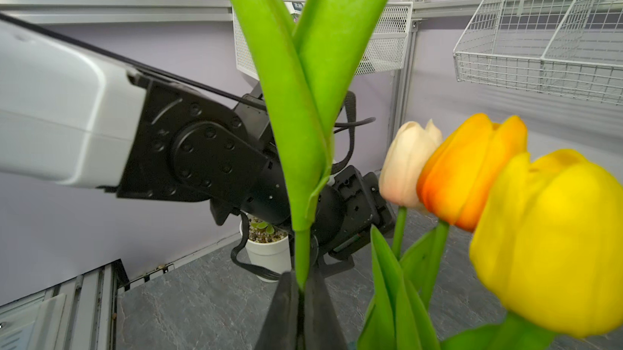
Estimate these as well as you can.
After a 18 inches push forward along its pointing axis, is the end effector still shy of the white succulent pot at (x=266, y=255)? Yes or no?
No
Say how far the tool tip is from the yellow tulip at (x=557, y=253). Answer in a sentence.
The gap between the jaw tips and the yellow tulip at (x=557, y=253) is about 3.0 inches.
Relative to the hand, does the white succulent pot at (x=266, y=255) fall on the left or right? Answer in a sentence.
Relative to the gripper, the white succulent pot at (x=266, y=255) is on the left.
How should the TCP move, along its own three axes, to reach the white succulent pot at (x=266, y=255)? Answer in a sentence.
In the gripper frame, the offset from the fingertips to the white succulent pot at (x=266, y=255) is 1.8 inches left, 8.3 inches down and 7.9 inches forward.
